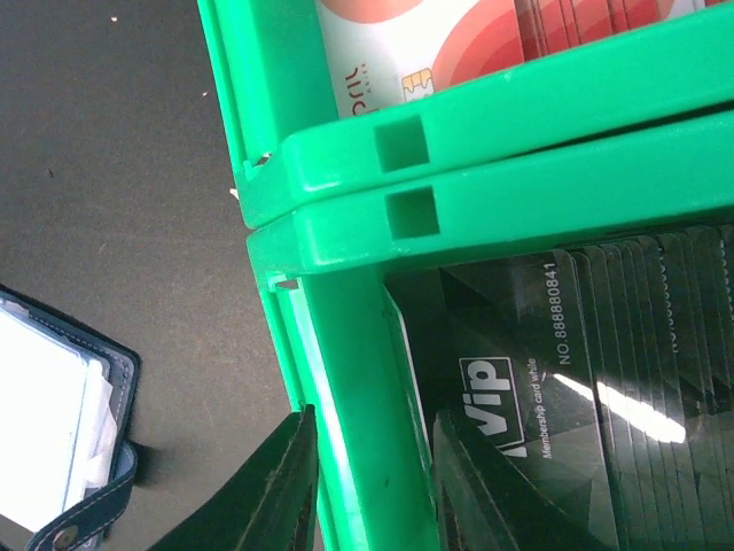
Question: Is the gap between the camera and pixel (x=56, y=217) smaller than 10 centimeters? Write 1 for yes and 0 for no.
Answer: 0

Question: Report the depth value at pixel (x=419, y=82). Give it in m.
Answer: approximately 0.131 meters

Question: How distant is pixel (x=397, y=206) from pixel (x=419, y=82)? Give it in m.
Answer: approximately 0.070 meters

